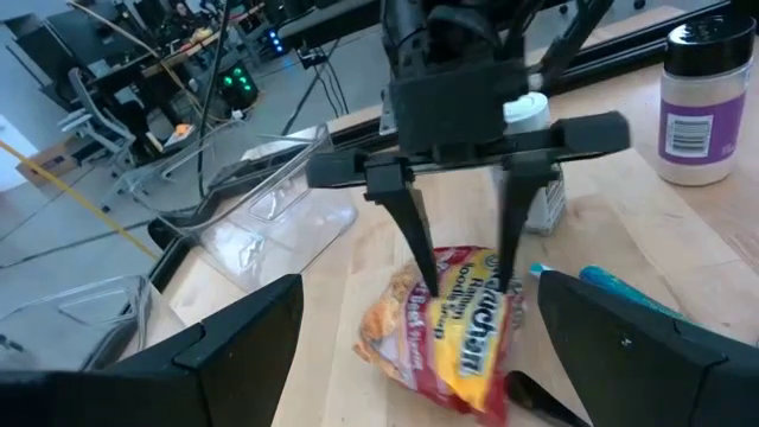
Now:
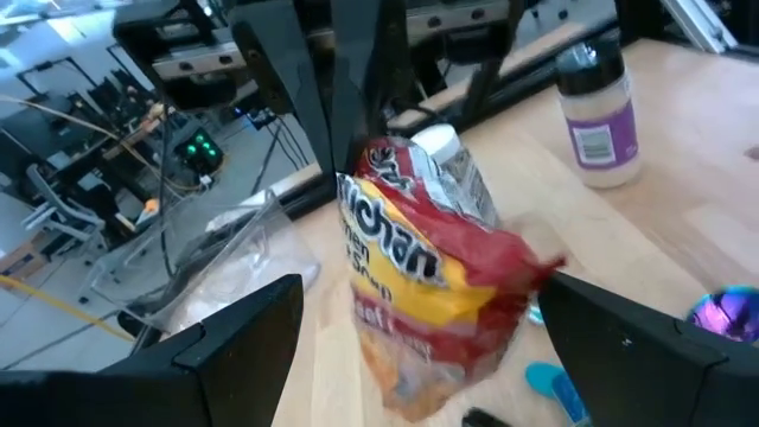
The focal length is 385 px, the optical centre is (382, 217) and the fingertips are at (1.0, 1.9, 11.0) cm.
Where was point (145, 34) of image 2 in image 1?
out of view
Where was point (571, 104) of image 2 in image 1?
[675, 87]
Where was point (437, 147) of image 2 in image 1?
[523, 115]
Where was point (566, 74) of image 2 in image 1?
[681, 50]
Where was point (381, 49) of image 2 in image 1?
out of view
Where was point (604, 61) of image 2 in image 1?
[728, 42]
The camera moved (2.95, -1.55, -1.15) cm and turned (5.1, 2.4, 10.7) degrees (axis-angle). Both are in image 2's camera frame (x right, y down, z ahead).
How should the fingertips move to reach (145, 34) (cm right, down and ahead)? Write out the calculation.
Match in image 1: out of view, so can't triangulate
Depth by eye: about 17.1 cm
Right of the camera: about -10.7 cm
Down from the camera: about -8.2 cm
From the fingertips = (right, down, depth) - fingertips = (-10.7, -8.2, 17.1) - (1.0, 1.9, 11.0) = (-11.7, -10.1, 6.1) cm
Between the fingers? no
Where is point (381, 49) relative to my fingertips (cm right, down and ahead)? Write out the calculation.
Match in image 1: out of view, so can't triangulate
Depth by eye: about 16.7 cm
Right of the camera = (x - centre x) * depth / focal length = (381 - 382) * 16.7 / 385 = 0.0 cm
Down from the camera = (y - centre y) * depth / focal length = (49 - 217) * 16.7 / 385 = -7.3 cm
From the fingertips = (right, down, depth) - fingertips = (0.0, -7.3, 16.7) - (1.0, 1.9, 11.0) = (-1.0, -9.2, 5.7) cm
Between the fingers? no
